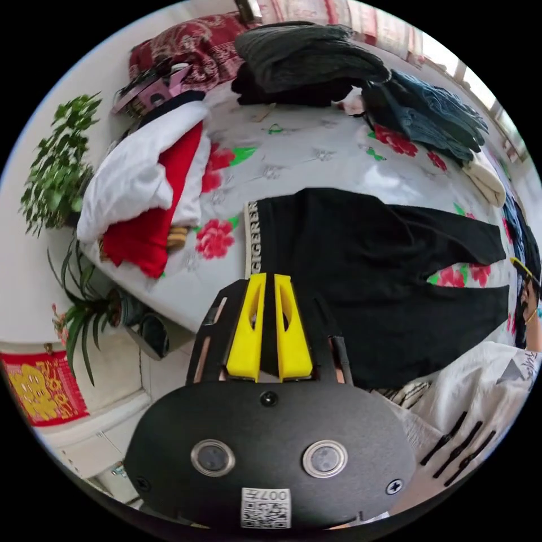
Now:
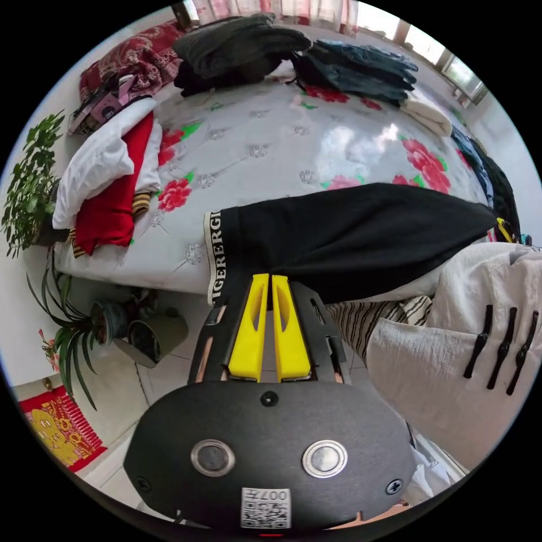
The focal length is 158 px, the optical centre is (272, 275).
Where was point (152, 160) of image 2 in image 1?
[195, 186]
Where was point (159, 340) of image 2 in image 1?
[170, 338]
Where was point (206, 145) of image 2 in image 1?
[258, 184]
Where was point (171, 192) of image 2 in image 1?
[211, 233]
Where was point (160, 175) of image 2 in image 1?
[201, 206]
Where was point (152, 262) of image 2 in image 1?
[182, 306]
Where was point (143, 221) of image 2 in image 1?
[177, 256]
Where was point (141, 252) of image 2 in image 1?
[172, 290]
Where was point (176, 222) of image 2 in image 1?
[214, 275]
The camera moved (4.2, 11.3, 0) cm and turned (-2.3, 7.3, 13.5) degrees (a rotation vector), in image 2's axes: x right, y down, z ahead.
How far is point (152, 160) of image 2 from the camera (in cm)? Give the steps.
In image 1: (195, 186)
Lens distortion: too large to triangulate
Depth ~ 23.4 cm
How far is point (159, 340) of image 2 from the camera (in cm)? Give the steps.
In image 1: (170, 338)
Lens distortion: too large to triangulate
Depth ~ 71.6 cm
